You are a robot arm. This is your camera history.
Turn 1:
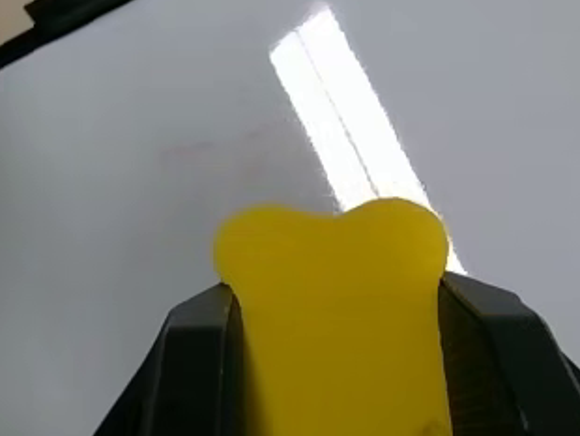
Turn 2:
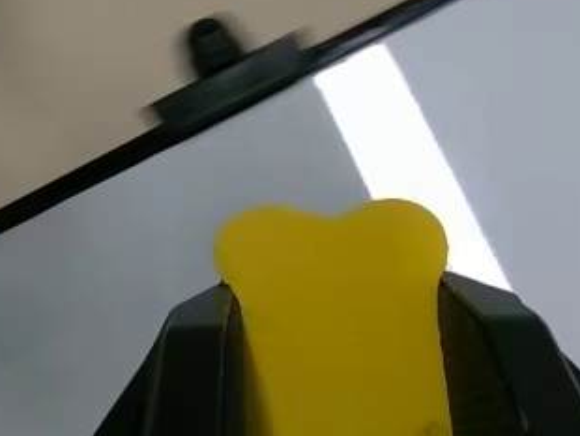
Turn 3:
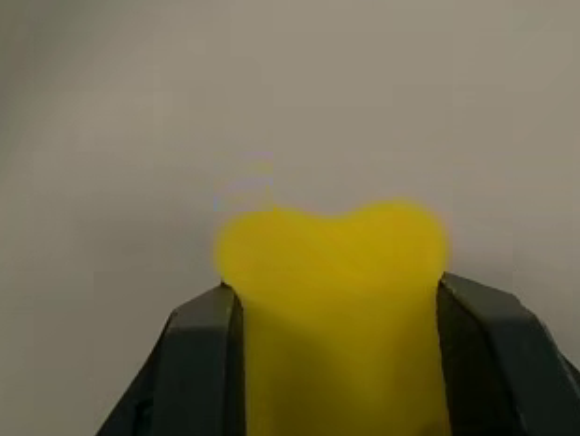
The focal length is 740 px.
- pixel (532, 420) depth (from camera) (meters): 0.07
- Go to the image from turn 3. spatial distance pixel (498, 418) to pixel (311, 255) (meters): 0.03
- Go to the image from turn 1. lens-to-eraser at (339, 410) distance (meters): 0.09
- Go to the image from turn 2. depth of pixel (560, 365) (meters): 0.07
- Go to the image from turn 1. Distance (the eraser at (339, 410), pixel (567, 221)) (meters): 0.06
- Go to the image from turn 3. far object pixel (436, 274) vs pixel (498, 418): pixel (436, 274)
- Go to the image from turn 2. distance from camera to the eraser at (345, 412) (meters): 0.09
